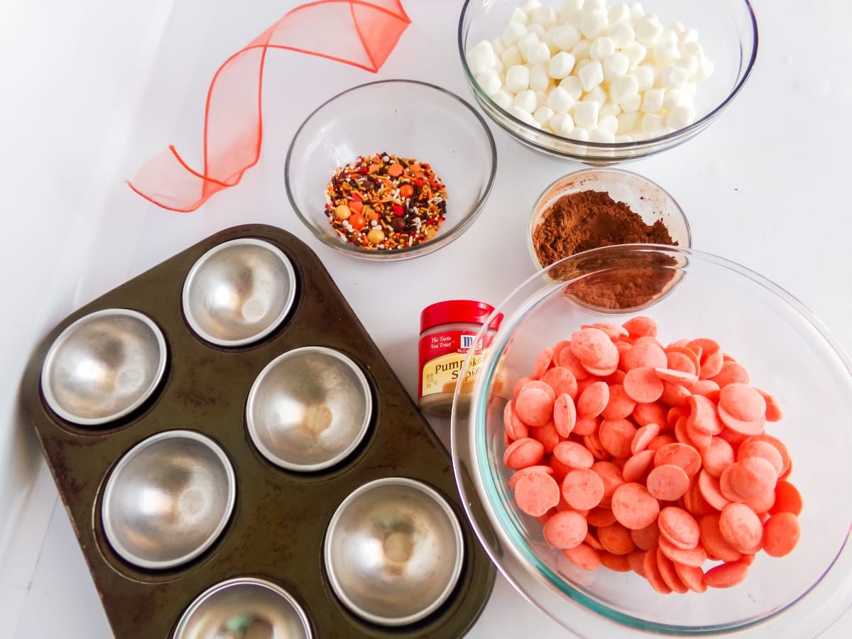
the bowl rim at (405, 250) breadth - 0.12 m
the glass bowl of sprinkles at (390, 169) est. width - 0.11 m
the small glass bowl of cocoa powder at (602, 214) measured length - 0.08 m
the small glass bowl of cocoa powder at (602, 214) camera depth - 0.44 m
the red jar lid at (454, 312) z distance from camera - 0.41 m
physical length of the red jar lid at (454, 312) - 0.04 m
